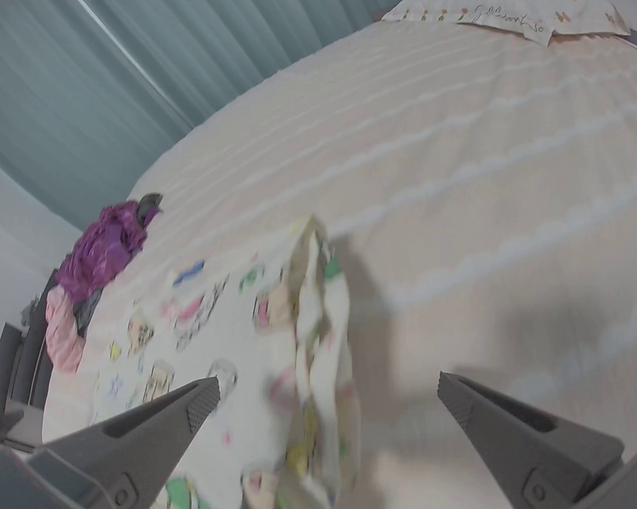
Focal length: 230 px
[request] Depth to point [477, 270], please. Answer in inches. Number only.
[reply] 4.9
[request] What's the distance to point [484, 366] from the camera position, in inches? Number only.
[reply] 3.8
[request] How far does point [249, 232] lie from the point of view of this shot, in inches? Number only.
[reply] 10.0
[request] Does point [194, 285] or point [163, 79] sit farther from the camera?
[reply] point [163, 79]
[request] Quick one: point [533, 284] or point [400, 64], which is farther out from the camera?
[reply] point [400, 64]
